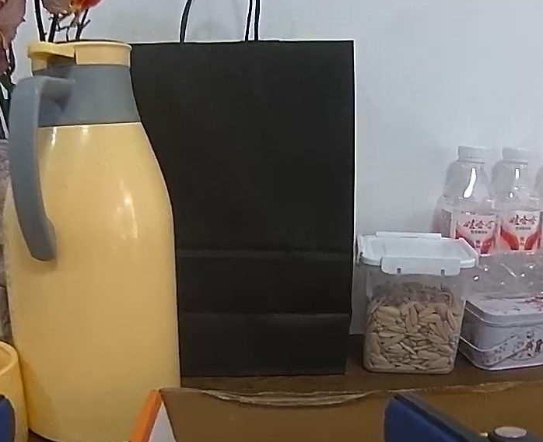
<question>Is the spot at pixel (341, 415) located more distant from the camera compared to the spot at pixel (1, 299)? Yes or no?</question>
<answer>No.</answer>
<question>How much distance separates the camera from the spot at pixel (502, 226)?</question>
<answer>About 64.8 centimetres.</answer>
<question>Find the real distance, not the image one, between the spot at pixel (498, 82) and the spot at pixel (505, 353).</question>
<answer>It comes to 32.1 centimetres.</answer>
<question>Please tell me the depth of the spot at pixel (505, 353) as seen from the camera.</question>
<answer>The spot at pixel (505, 353) sits about 57.3 centimetres away.</answer>
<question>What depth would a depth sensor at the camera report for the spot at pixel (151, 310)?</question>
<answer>Estimated at 43.5 centimetres.</answer>
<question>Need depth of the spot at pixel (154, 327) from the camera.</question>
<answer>44.1 centimetres.</answer>
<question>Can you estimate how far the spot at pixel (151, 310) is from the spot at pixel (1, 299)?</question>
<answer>roughly 18.8 centimetres</answer>
